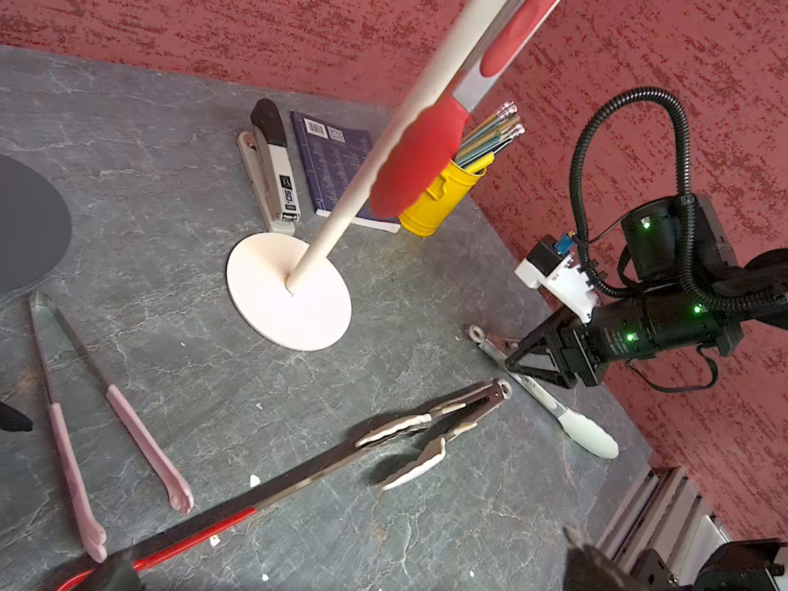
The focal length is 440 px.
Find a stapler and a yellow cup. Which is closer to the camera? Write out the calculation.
Stapler: at (264, 144), depth ≈ 49.6 cm
Yellow cup: at (441, 198), depth ≈ 59.9 cm
Depths: 49.6 < 59.9
Answer: stapler
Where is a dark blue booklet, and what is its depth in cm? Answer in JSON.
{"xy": [333, 146], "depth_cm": 63.4}
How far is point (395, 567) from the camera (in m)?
0.363
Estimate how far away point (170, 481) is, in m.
0.298
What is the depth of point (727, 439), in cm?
64.0
